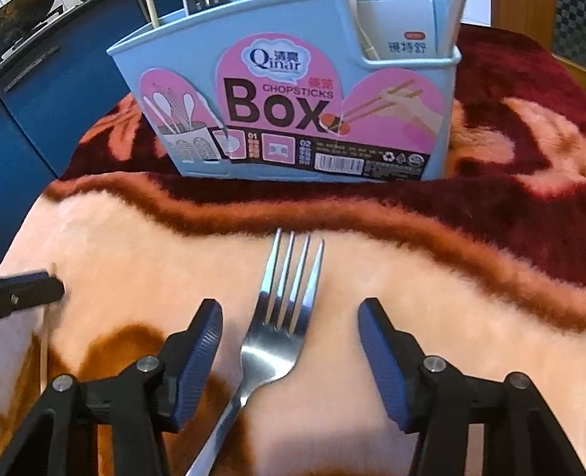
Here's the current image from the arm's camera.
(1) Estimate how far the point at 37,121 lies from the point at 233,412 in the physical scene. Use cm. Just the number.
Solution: 72.3
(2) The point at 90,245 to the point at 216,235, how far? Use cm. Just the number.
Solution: 10.7
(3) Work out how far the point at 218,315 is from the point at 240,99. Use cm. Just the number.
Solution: 10.3
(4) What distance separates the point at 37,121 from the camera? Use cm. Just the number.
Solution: 46.5
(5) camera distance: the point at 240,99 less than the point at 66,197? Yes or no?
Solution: Yes
